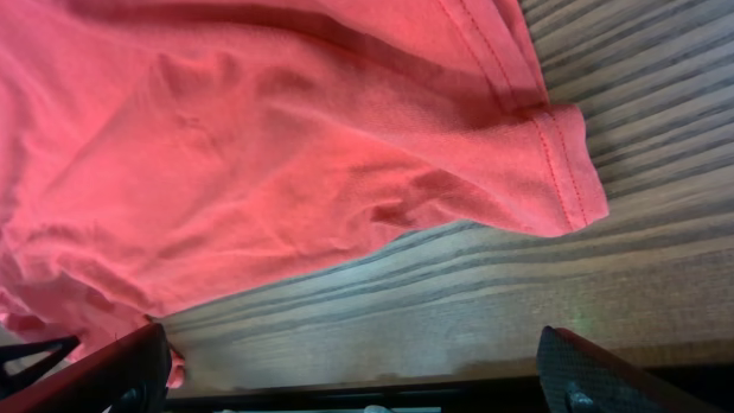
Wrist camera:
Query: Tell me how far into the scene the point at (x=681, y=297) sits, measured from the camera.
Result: Approximately 0.183 metres.
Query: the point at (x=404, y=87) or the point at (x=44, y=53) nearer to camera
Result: The point at (x=404, y=87).
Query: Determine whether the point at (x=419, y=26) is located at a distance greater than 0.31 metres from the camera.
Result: No.
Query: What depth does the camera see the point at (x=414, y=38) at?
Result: Approximately 0.145 metres.
